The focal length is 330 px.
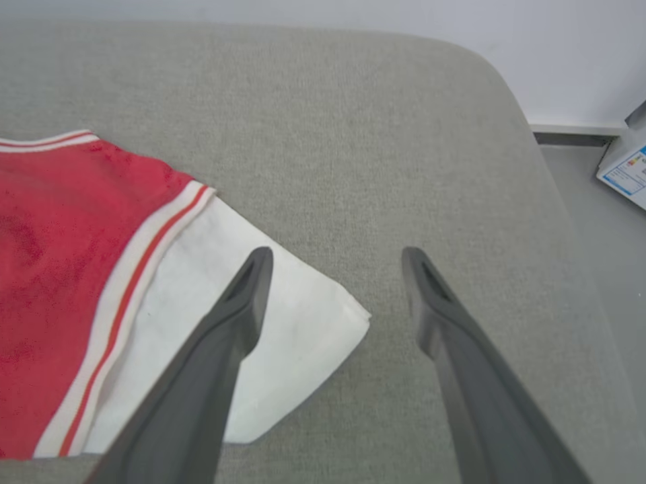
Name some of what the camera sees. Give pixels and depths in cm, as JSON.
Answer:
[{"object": "blue sticker", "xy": [638, 171], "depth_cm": 61.0}]

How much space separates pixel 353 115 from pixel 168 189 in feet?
0.479

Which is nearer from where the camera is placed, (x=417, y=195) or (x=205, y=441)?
(x=205, y=441)

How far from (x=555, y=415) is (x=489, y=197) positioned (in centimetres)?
14.5

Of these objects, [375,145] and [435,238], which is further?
[375,145]

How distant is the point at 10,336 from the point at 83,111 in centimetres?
15.9

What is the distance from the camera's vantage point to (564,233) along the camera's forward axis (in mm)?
235

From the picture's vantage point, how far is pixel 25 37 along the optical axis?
27.4 cm

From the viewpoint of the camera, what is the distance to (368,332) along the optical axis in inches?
7.17

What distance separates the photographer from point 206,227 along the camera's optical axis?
20.0 cm

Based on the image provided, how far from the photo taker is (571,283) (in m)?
0.217

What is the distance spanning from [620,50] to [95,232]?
2.641 ft

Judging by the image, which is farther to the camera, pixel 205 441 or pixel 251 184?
pixel 251 184

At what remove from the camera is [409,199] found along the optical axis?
225mm

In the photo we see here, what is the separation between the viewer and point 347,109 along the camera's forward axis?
0.848 ft

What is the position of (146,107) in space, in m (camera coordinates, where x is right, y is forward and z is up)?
(-0.128, 0.238, 0.098)

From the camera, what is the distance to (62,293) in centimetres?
16.9

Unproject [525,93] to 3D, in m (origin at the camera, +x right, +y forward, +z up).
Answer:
(0.394, 0.612, 0.290)
